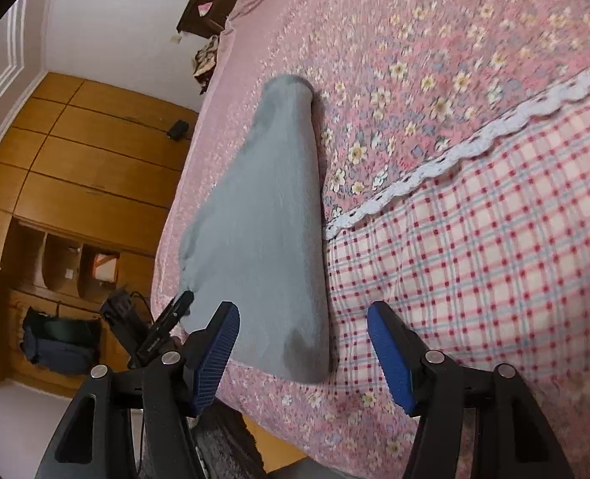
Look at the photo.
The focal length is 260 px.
Find the depth of the spot at pixel (181, 110). A rough figure will do. ~86 inches
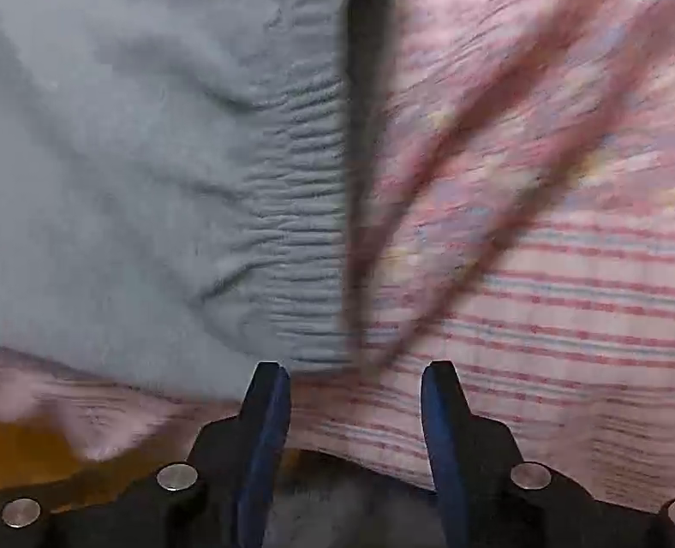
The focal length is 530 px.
Find the depth of the spot at pixel (233, 105). A rough figure will do. ~6 inches
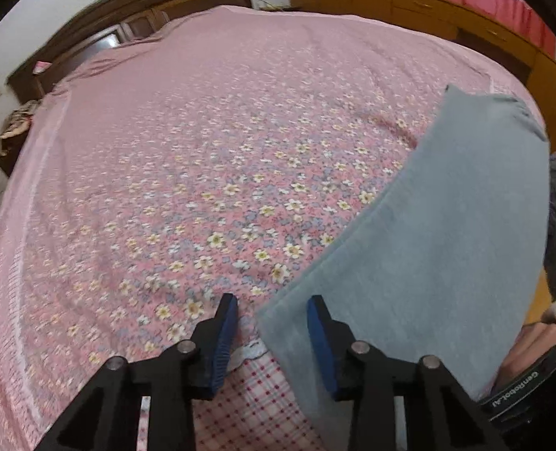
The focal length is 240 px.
Find the depth of the spot at pixel (253, 396). A rough figure will do. ~3 inches
